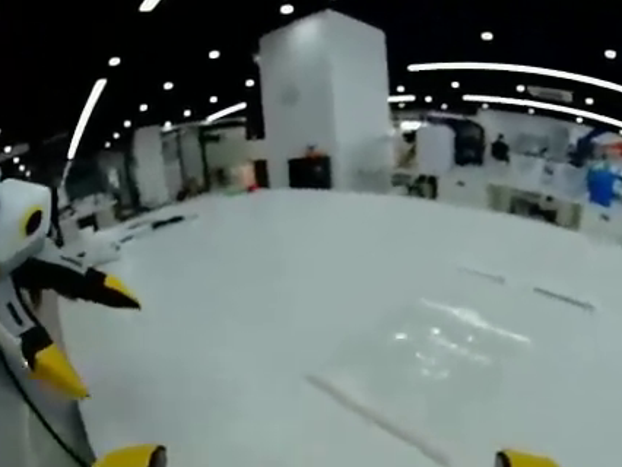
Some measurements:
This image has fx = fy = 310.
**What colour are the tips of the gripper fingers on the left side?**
Yellow

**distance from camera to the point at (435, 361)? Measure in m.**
0.28 m.

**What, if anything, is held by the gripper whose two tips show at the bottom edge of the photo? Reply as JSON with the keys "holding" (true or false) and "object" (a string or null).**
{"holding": false, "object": null}

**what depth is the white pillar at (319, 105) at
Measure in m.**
2.46 m.

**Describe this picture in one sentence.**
A wide-angle view across a large pale tabletop with a clear, shiny plastic-like item on it, part of a robot gripper at the left, and a big indoor hall with a tall pillar and ceiling lights behind.

